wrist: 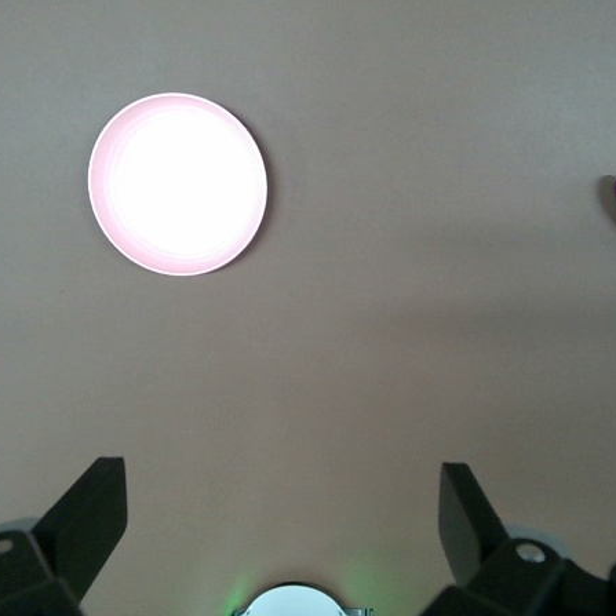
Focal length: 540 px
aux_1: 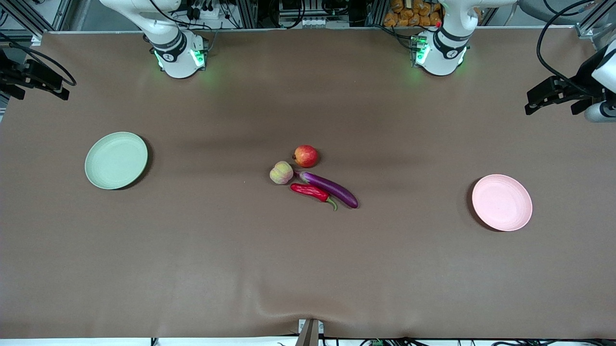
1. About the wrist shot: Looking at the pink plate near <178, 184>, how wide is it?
~7.8 inches.
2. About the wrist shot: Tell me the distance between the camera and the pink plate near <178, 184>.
~23.6 inches.
